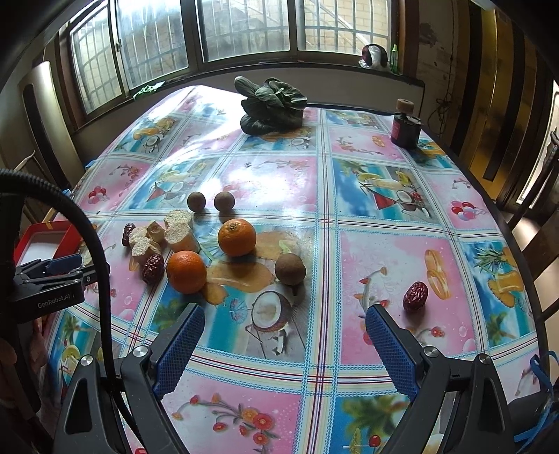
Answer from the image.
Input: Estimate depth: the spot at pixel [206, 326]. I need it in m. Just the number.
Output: 0.151
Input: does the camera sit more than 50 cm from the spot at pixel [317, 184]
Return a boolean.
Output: false
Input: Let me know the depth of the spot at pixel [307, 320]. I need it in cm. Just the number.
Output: 15.1
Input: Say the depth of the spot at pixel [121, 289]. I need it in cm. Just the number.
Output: 17.1
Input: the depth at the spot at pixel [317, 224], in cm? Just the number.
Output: 20.9
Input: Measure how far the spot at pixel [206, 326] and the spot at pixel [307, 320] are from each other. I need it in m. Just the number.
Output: 0.077
